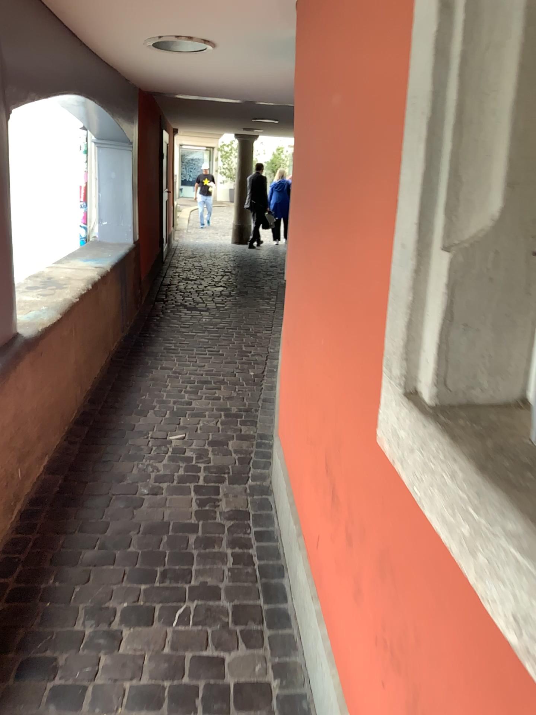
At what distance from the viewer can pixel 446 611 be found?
816mm

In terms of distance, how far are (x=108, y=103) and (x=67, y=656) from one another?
3379 mm

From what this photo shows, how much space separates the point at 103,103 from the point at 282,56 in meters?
1.17

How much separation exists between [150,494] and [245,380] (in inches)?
60.0

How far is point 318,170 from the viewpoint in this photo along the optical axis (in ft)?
5.66

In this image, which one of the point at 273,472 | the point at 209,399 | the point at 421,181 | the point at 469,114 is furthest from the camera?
the point at 209,399

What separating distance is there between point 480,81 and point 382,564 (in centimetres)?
82

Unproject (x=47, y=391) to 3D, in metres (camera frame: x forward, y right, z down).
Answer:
(2.52, -0.93, 0.18)

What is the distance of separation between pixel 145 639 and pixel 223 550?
1.55 feet

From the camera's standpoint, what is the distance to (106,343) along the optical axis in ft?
13.0

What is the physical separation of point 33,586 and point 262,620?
0.72 meters

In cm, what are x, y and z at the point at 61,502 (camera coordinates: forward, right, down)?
(232, -80, 60)

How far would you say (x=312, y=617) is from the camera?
1561 millimetres

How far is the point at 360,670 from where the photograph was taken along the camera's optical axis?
1164 millimetres

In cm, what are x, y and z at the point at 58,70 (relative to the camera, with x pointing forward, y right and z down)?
(282, -99, -133)

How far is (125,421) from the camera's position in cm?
309

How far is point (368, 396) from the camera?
1235mm

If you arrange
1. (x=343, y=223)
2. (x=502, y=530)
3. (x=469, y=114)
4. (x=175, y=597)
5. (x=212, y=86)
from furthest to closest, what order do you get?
1. (x=212, y=86)
2. (x=175, y=597)
3. (x=343, y=223)
4. (x=469, y=114)
5. (x=502, y=530)

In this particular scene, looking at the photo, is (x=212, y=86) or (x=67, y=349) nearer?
(x=67, y=349)

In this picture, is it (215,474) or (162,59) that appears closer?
(215,474)

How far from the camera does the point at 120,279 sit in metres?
4.52

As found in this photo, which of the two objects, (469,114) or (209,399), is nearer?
(469,114)

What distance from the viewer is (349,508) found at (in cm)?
132
